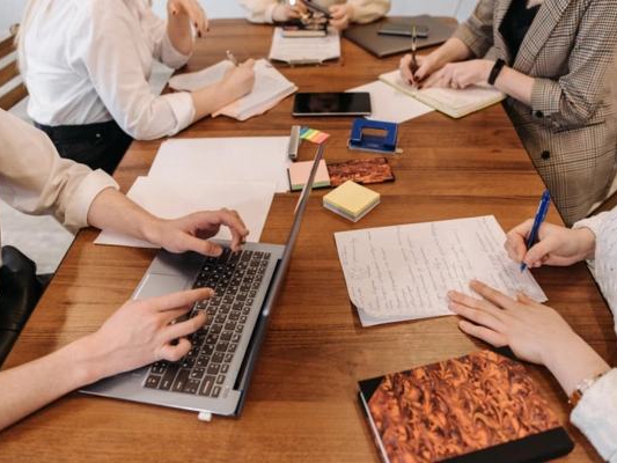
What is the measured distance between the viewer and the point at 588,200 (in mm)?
1245

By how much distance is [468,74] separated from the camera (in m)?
1.16

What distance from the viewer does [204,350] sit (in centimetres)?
64

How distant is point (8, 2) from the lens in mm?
3069

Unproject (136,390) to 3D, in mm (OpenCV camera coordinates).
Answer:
(-216, 199, 608)

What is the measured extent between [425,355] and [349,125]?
2.07 ft

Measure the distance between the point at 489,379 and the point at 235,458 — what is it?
0.31 metres

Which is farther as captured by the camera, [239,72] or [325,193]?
[239,72]

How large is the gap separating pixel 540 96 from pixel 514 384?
770mm

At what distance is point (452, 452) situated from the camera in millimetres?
512

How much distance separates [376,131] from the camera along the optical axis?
3.51ft

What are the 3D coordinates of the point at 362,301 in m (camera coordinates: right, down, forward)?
(0.08, 0.10, 0.70)

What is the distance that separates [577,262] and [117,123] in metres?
1.07

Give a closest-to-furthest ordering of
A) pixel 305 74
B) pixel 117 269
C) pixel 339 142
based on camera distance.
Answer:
pixel 117 269
pixel 339 142
pixel 305 74

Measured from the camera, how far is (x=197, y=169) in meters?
1.01

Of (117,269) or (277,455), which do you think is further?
(117,269)

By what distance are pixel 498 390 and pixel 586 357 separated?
0.41 feet

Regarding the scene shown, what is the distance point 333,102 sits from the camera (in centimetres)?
117

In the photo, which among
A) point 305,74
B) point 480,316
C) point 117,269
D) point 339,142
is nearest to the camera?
point 480,316

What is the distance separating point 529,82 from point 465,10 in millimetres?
1970

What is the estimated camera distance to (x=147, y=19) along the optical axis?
1407 mm

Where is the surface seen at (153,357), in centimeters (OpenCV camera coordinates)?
(-20, 16, 62)

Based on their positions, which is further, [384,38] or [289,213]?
[384,38]
